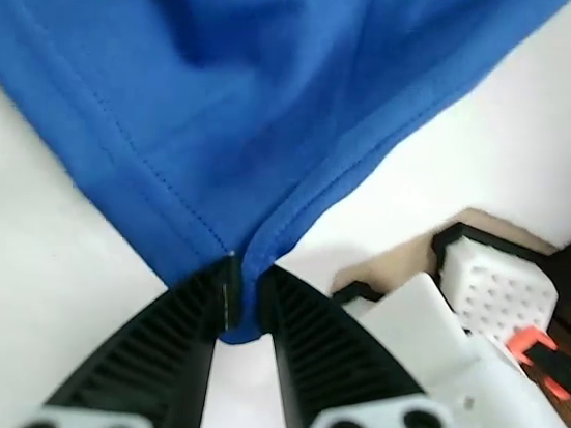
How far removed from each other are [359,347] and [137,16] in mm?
119

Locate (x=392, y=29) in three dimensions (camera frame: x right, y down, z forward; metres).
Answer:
(0.036, -0.063, 0.159)

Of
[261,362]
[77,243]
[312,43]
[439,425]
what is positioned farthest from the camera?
[261,362]

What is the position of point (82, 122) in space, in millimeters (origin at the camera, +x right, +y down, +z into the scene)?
(-68, -31, 155)

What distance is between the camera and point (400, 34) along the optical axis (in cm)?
15.9

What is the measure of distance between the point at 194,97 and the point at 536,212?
0.162 metres

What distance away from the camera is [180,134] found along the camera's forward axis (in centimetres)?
16.2

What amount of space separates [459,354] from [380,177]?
0.074 m

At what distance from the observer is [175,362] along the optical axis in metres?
0.091

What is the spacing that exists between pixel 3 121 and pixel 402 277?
182mm

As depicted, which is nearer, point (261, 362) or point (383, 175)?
point (383, 175)

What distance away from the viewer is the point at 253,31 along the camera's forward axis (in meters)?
0.150

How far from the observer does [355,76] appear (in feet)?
0.538

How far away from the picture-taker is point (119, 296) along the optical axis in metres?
0.209

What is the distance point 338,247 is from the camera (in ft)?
0.696

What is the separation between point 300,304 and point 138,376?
0.040m

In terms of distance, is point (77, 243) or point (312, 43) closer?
point (312, 43)

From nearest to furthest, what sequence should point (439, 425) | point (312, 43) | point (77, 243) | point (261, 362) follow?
point (439, 425)
point (312, 43)
point (77, 243)
point (261, 362)

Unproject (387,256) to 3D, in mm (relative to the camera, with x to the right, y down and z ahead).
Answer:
(48, 20, 221)

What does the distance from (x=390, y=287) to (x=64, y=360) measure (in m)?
0.161

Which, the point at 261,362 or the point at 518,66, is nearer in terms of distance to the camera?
the point at 518,66

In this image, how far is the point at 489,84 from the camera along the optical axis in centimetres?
18.2

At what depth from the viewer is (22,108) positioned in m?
0.151
